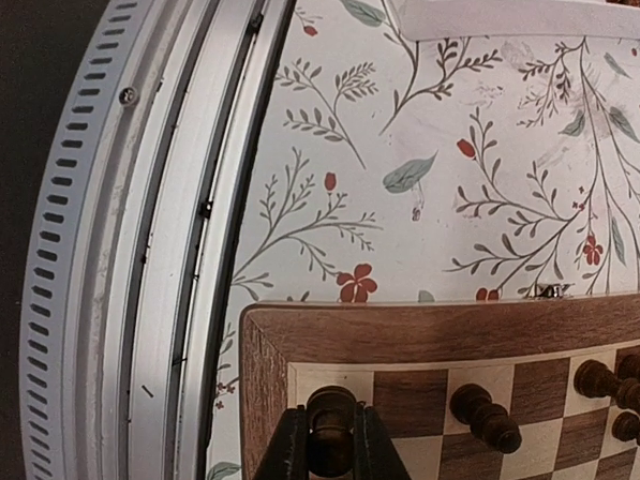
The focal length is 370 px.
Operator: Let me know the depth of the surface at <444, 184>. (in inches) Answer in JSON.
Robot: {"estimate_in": 6.5}
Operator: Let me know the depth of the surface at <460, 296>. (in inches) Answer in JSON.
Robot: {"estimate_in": 6.4}
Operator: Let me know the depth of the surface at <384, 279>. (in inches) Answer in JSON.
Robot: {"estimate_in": 6.4}
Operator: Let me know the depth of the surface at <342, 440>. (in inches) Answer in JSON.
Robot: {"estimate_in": 3.1}
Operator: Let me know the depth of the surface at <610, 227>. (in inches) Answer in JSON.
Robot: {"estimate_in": 6.3}
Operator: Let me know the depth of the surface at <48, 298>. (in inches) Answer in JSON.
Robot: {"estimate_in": 6.6}
